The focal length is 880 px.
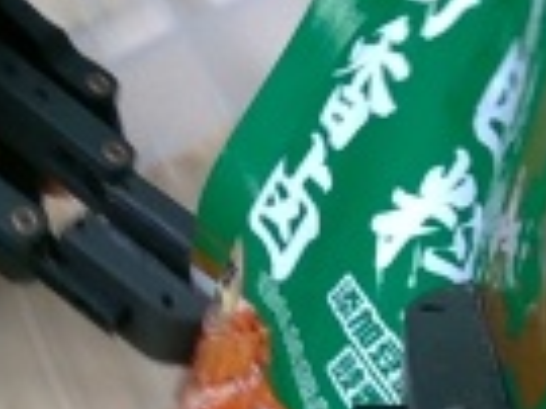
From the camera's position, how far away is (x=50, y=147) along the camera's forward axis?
233 millimetres

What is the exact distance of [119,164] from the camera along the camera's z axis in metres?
0.228

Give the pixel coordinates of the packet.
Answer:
(446, 107)

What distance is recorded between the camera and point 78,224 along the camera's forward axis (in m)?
0.210

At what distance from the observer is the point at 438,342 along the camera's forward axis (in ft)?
0.303

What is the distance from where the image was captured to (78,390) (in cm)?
27.6
